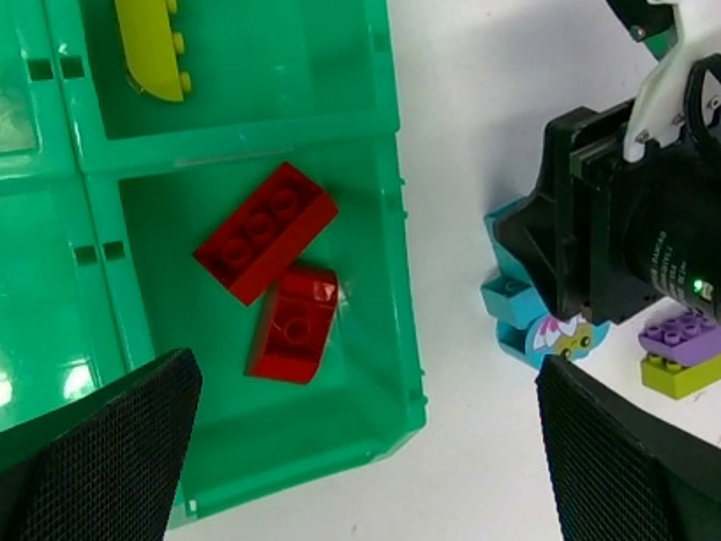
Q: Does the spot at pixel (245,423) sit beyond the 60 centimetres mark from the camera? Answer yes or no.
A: No
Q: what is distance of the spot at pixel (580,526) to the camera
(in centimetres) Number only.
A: 11.5
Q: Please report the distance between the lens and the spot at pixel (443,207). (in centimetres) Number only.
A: 38.6
